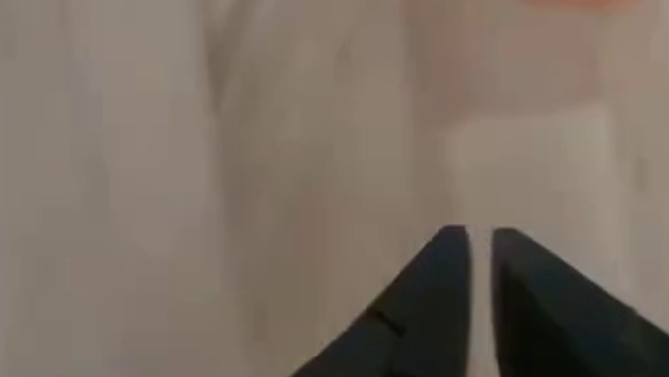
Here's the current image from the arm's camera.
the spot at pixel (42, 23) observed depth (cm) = 15.2
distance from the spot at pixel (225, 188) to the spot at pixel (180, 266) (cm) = 1.9
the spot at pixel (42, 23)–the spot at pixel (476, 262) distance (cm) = 11.3
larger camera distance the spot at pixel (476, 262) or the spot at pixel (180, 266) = spot at pixel (180, 266)
